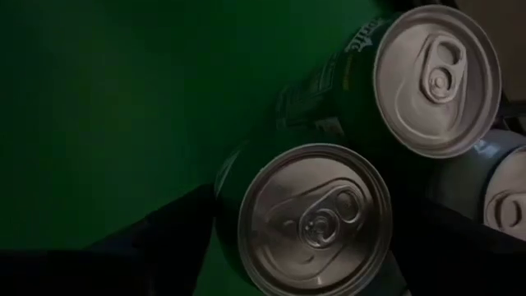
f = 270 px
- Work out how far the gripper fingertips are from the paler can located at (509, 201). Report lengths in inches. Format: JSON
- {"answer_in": 3.2}
